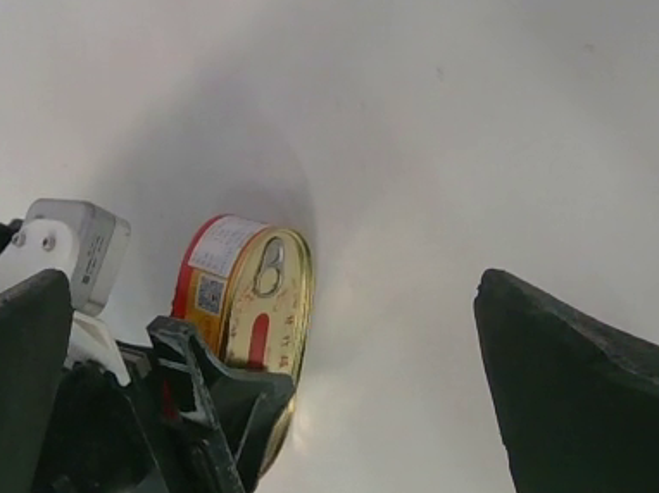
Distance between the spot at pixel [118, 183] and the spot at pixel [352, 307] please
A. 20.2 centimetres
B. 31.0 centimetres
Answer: A.
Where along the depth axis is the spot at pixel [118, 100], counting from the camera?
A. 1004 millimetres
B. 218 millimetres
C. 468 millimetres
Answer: C.
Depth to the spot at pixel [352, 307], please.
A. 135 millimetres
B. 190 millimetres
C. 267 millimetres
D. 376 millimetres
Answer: D.
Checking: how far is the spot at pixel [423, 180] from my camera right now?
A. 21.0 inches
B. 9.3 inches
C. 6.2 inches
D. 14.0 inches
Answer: D.
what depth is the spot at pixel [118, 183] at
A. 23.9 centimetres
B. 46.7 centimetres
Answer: B.
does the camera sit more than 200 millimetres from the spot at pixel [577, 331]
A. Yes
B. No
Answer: B.
